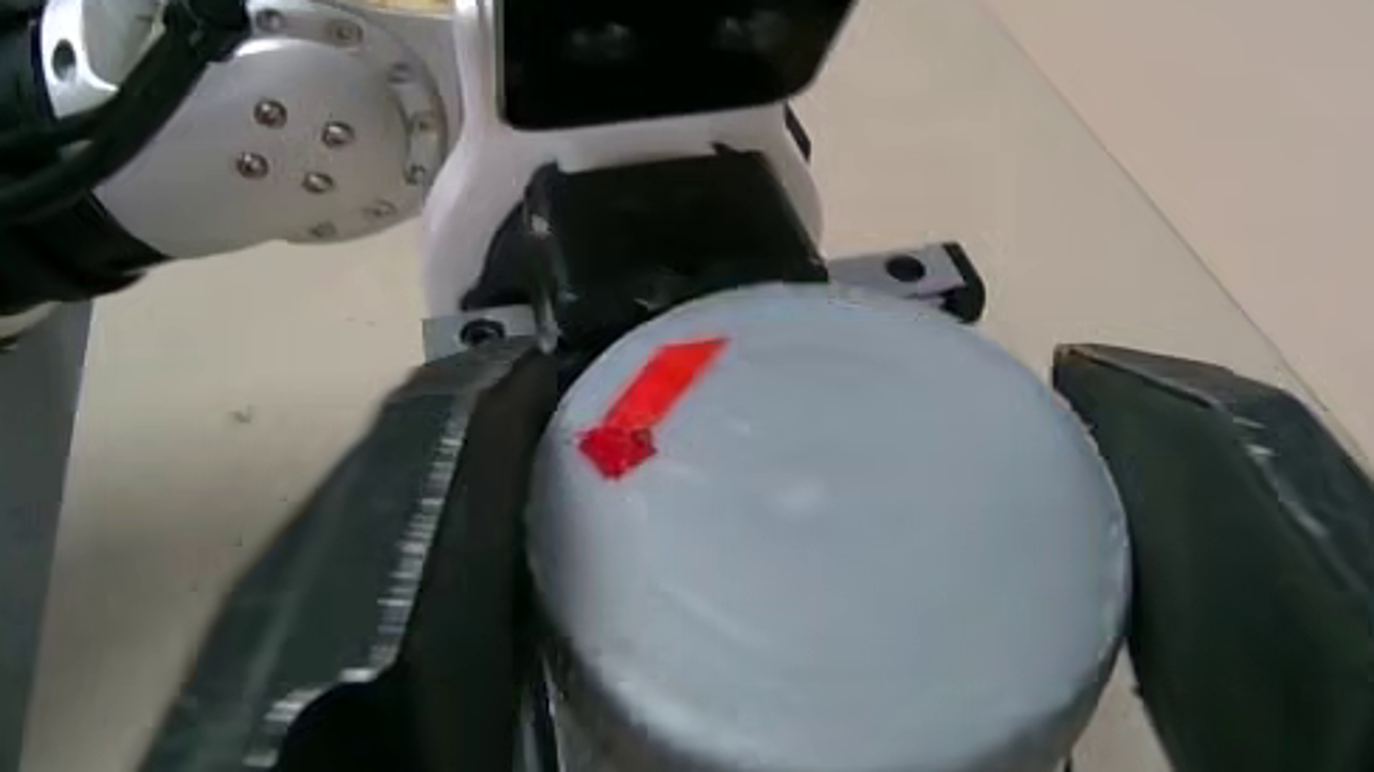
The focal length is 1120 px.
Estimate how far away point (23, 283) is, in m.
0.232
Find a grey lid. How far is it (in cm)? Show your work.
Position in the image: (840, 615)
Edge pixels: (539, 471), (1106, 665)
Apparent size = sqrt((1106 - 539)^2 + (665 - 471)^2) = 599 px
Physical size: about 4.4 cm
Depth = focal length * physical size / apparent size = 1120 * 4.4 / 599 = 8.2 cm
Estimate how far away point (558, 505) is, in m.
0.085
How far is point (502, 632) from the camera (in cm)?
7.7
